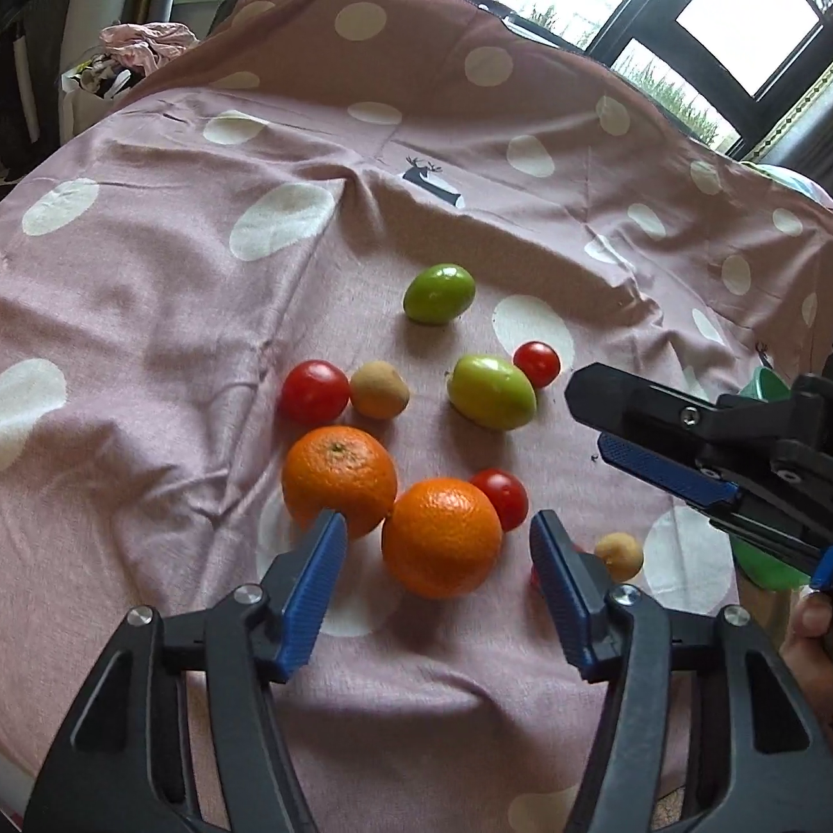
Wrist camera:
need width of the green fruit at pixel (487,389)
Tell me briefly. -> I'd estimate 0.046 m.
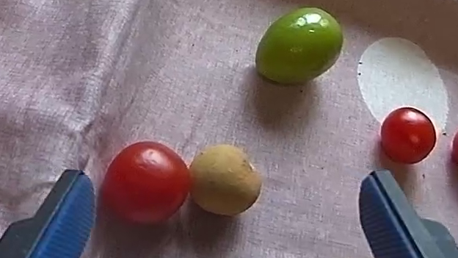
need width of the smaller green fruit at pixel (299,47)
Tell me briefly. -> I'd estimate 0.044 m.
